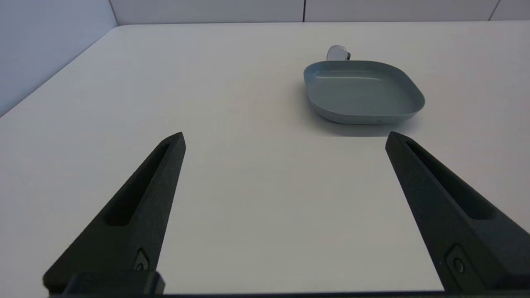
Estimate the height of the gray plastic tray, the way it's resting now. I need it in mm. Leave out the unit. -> 22
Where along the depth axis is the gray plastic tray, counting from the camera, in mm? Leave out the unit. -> 346
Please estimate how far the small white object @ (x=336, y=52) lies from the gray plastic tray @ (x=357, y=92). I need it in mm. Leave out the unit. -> 97
